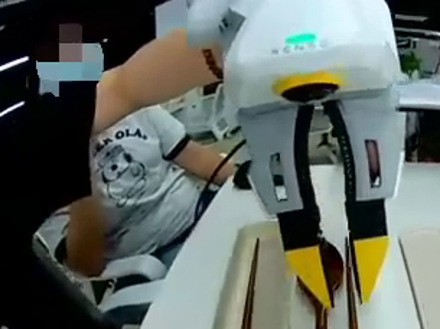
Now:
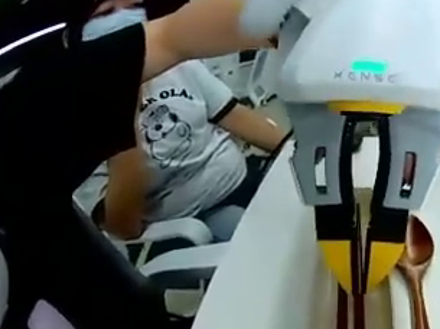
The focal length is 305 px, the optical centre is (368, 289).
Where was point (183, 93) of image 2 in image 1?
[138, 132]
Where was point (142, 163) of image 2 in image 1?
[99, 203]
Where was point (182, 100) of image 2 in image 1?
[136, 140]
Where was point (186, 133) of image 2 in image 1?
[141, 172]
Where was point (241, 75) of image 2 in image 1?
[203, 109]
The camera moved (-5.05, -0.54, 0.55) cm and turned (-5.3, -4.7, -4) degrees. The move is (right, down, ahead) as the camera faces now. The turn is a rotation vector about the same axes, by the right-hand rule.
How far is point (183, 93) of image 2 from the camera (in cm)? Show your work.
Same point in image 1: (138, 132)
Lens distortion: too large to triangulate
Depth by eye ≈ 45.1 cm
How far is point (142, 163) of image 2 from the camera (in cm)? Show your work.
Same point in image 1: (99, 203)
Lens distortion: too large to triangulate
Depth by eye ≈ 42.5 cm
